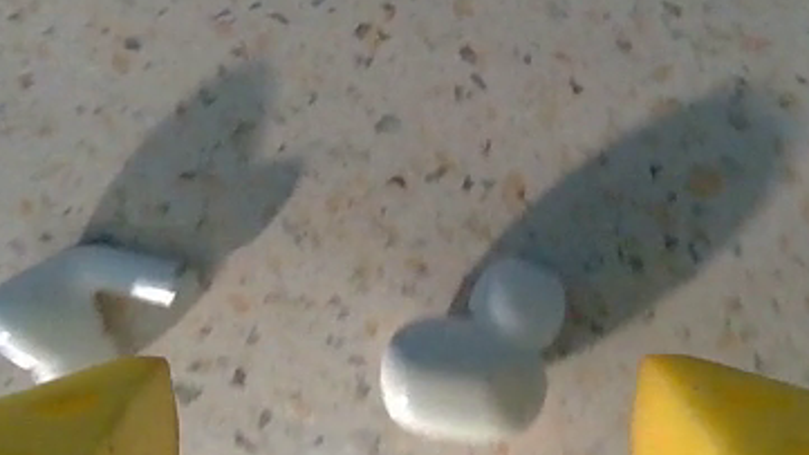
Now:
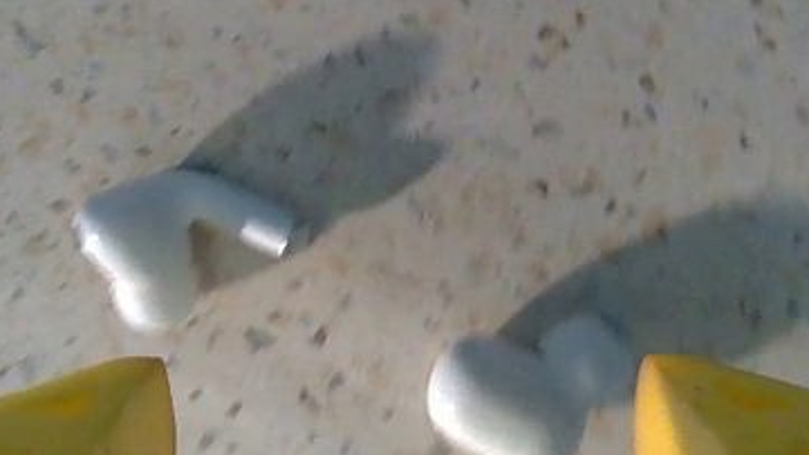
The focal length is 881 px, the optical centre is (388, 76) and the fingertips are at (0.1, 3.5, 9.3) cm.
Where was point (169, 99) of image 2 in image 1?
[55, 183]
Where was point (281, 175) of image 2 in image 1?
[166, 229]
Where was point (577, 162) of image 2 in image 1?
[424, 149]
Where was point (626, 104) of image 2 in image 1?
[454, 80]
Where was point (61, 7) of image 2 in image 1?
out of view
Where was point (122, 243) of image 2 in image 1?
[28, 331]
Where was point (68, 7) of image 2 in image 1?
out of view
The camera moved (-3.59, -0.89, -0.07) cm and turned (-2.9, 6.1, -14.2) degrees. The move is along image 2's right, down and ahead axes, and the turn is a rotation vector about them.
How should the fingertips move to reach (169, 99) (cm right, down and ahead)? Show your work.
Match in image 1: (55, 183)
Lens distortion: small
With the camera's turn undone = (55, 183) rotated by (2.9, -6.1, 14.2) degrees = (-67, 42)
Shift in x = -67 - 169 = -236 px
Pixels from centre = -67 - 388 = -455 px
Depth = (focal length · move right - pixels from centre · move ahead) / shift = (881 · (-3.59) - (-455) · (-0.07)) / (-236) = (-3162.79 - 31.85) / (-236) = -3194.64 / (-236) = 13.5 cm
Right of the camera = (x - centre x) · depth / focal length = (169 - 388) · 13.5 / 881 = -3.4 cm
Down from the camera = (y - centre y) · depth / focal length = (99 - 76) · 13.5 / 881 = 0.4 cm
Offset = (right, down, depth) - fingertips = (-3.4, 0.4, 13.5) - (0.1, 3.5, 9.3) = (-3.5, -3.1, 4.2) cm
Between the fingers? no
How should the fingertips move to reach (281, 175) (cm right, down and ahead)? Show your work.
Match in image 1: (166, 229)
Lens distortion: small
With the camera's turn undone = (166, 229) rotated by (2.9, -6.1, 14.2) degrees = (39, 116)
Shift in x = 39 - 281 = -242 px
Pixels from centre = 39 - 388 = -349 px
Depth = (focal length · move right - pixels from centre · move ahead) / shift = (881 · (-3.59) - (-349) · (-0.07)) / (-242) = (-3162.79 - 24.43) / (-242) = -3187.22 / (-242) = 13.2 cm
Right of the camera = (x - centre x) · depth / focal length = (281 - 388) · 13.2 / 881 = -1.6 cm
Down from the camera = (y - centre y) · depth / focal length = (175 - 76) · 13.2 / 881 = 1.5 cm
Offset = (right, down, depth) - fingertips = (-1.6, 1.5, 13.2) - (0.1, 3.5, 9.3) = (-1.7, -2.0, 3.9) cm
Between the fingers? no
